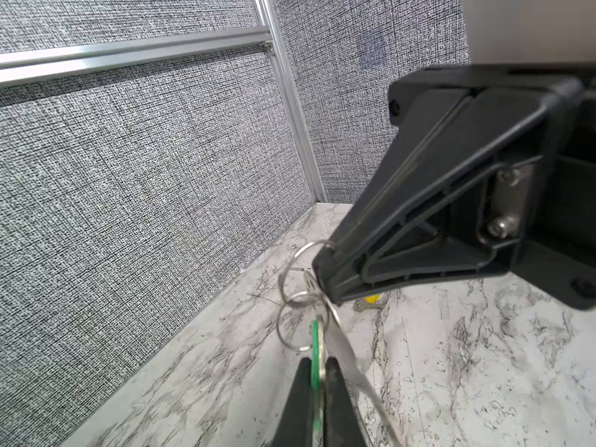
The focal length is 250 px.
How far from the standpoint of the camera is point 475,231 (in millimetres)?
92

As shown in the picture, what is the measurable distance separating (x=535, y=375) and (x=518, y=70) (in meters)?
0.341

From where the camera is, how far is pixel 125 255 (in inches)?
20.21

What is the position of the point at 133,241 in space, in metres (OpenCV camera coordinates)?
(-0.325, 0.035, 0.523)

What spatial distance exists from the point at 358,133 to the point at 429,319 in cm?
50.6

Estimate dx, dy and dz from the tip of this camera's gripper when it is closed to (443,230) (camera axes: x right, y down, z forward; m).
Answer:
(0.056, -0.050, 0.010)

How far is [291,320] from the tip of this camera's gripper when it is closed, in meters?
0.387

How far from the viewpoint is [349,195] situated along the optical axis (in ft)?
2.745

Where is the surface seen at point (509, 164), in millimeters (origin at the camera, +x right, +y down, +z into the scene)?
(64, -17, 71)

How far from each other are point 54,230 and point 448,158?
57.6cm

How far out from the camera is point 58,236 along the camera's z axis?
0.444m

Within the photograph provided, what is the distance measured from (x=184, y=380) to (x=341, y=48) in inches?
29.26

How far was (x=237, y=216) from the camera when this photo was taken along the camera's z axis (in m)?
0.688

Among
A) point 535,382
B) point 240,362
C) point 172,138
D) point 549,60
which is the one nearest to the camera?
point 549,60

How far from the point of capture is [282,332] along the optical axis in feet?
1.458

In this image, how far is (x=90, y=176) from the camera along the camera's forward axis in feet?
1.535

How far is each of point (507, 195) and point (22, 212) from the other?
0.592m

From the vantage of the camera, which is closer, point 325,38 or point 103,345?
point 103,345

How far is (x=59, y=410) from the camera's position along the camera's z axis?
44.9 centimetres

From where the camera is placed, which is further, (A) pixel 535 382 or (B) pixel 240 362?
(B) pixel 240 362

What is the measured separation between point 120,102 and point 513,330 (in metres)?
0.723

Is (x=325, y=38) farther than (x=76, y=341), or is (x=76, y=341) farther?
(x=325, y=38)

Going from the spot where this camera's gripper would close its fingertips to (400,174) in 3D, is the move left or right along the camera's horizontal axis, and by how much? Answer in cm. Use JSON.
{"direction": "right", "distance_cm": 2.9}

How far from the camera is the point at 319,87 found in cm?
70.5

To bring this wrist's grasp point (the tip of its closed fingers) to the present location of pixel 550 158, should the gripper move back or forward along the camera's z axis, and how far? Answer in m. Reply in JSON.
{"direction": "back", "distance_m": 0.021}

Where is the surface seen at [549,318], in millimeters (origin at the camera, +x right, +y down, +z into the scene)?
(336, 119, 304)

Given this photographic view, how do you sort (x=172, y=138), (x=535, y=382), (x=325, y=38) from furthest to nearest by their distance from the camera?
(x=325, y=38) → (x=172, y=138) → (x=535, y=382)
